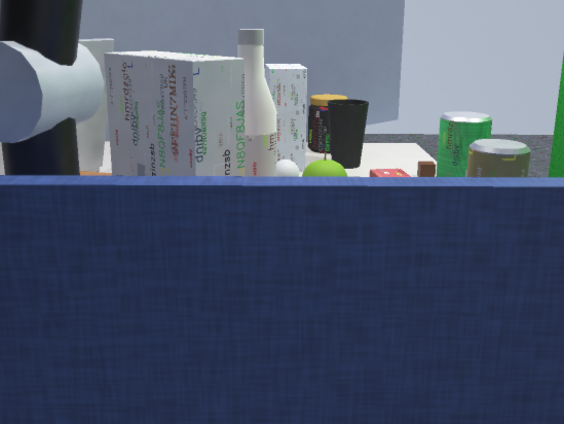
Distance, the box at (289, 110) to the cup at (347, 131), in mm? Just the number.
105
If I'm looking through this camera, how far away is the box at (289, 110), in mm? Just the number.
932
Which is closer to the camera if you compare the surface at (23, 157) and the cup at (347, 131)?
surface at (23, 157)
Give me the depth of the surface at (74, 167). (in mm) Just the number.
469
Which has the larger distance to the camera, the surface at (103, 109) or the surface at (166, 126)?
surface at (103, 109)
